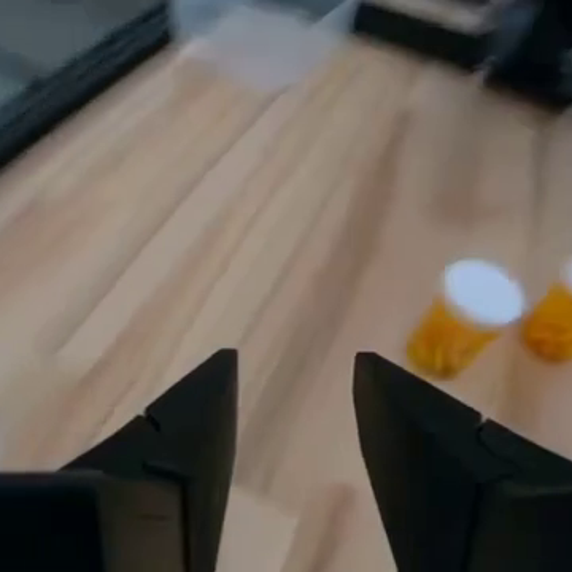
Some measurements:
Can the hand, opened 70 mm, get around the white cap at <482, 291>? Format: JSON
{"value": true}
From where this photo was taken, how far away is the white cap at <482, 291>, in millimetres? Format: JSON
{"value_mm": 283}
